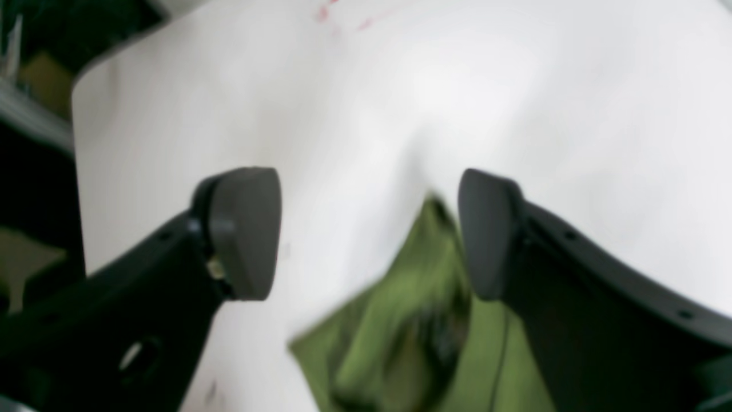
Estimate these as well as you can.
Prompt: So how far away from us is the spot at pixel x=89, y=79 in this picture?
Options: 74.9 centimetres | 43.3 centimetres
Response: 43.3 centimetres

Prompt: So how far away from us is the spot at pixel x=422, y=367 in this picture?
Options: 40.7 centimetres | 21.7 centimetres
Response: 21.7 centimetres

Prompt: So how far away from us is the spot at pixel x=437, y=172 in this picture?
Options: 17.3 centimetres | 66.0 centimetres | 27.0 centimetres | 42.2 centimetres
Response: 27.0 centimetres

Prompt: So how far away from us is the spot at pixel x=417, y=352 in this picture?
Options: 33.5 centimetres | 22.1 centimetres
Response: 22.1 centimetres

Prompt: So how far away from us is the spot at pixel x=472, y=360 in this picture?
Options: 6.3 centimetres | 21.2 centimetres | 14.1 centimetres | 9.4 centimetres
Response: 21.2 centimetres

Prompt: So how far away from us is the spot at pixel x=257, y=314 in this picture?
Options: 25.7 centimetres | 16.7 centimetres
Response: 25.7 centimetres

